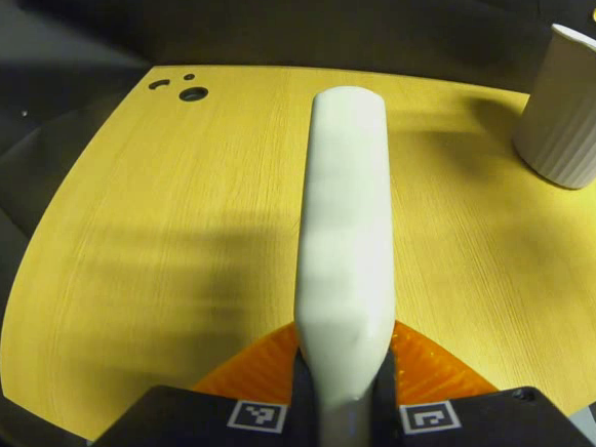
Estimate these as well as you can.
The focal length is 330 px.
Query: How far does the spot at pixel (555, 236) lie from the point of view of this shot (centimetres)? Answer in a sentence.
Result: Relative to the camera, the spot at pixel (555, 236) sits at a depth of 34.4cm.
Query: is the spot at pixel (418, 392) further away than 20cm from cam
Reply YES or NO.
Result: NO
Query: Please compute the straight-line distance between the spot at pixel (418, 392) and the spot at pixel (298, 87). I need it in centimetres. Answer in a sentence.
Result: Measured point to point, the spot at pixel (418, 392) and the spot at pixel (298, 87) are 57.9cm apart.
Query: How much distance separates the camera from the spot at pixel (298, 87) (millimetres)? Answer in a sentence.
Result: The spot at pixel (298, 87) appears at a camera distance of 551mm.
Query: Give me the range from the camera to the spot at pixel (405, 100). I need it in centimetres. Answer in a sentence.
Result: Relative to the camera, the spot at pixel (405, 100) sits at a depth of 53.6cm.
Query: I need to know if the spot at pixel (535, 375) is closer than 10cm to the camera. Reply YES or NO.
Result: NO
